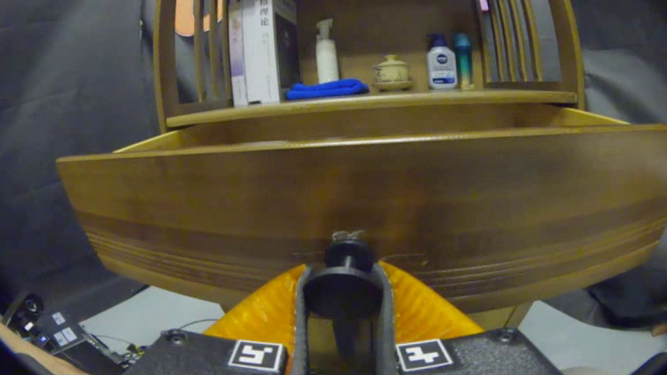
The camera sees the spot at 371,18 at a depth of 52.5 cm.
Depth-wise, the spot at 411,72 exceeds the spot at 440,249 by 41.7 cm.
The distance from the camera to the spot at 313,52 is 57.8 cm.
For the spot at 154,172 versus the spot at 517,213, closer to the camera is the spot at 517,213.
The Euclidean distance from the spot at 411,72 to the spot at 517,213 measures 53.2 cm.
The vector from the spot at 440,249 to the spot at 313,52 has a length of 58.8 cm.
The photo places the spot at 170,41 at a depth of 31.0 cm.
